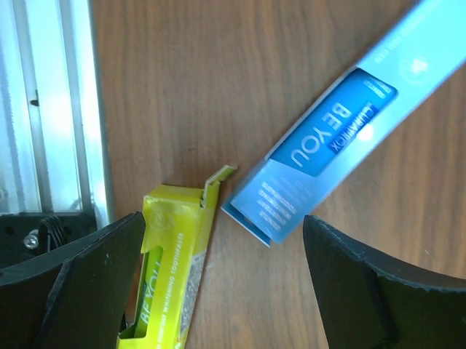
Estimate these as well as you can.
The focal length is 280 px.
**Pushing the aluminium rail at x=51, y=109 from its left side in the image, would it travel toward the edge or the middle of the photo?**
the middle

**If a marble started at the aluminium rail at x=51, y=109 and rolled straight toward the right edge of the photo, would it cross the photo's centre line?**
yes

